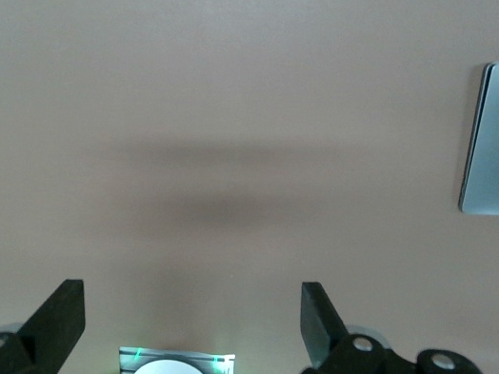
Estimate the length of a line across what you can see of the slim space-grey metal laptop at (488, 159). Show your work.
True span ≈ 21.2 cm
Edges: (488, 64), (488, 215)
Apparent span = 215 − 64 = 151 px
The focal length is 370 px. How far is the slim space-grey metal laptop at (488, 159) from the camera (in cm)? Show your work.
Depth = focal length × true span / apparent span = 370 × 21.2 / 151 = 51.9 cm
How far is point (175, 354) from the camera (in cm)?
61.3
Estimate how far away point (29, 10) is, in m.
0.486
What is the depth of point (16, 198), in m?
0.556
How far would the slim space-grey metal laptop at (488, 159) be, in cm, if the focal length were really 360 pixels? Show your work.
Depth = focal length × true span / apparent span = 360 × 21.2 / 151 = 50.5 cm
